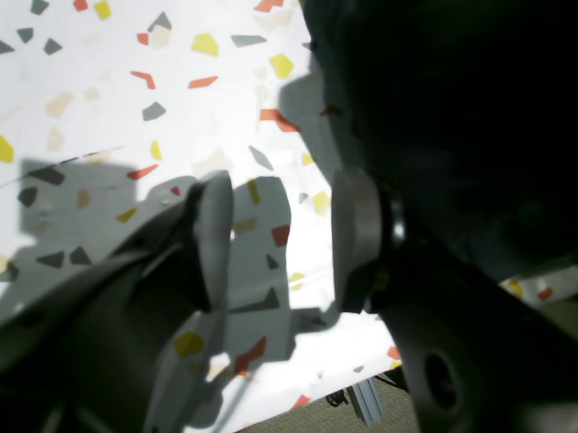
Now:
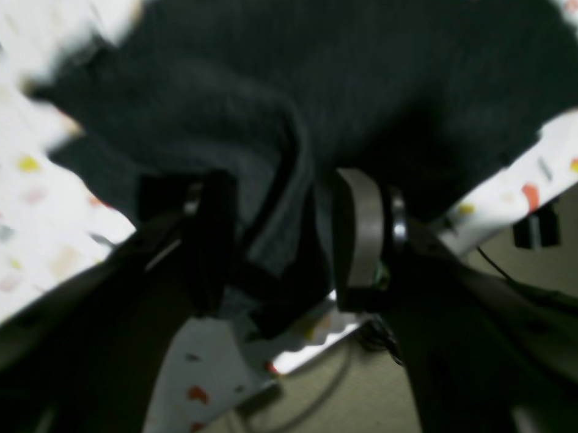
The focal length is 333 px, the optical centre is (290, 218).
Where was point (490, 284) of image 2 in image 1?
on the gripper
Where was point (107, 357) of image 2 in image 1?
on the gripper
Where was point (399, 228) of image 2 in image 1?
on the gripper
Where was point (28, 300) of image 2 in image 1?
[162, 186]
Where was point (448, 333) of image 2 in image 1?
on the gripper
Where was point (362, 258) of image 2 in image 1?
on the gripper
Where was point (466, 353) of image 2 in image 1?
on the gripper
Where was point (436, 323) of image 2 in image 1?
on the gripper
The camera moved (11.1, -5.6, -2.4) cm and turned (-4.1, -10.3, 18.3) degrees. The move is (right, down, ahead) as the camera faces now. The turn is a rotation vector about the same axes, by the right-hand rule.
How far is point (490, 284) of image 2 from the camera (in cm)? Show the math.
Same point in image 1: it moves with the camera, so can't triangulate
Depth ≈ 6.8 cm
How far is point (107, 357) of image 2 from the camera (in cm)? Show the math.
Same point in image 1: it moves with the camera, so can't triangulate
Depth ≈ 6.3 cm
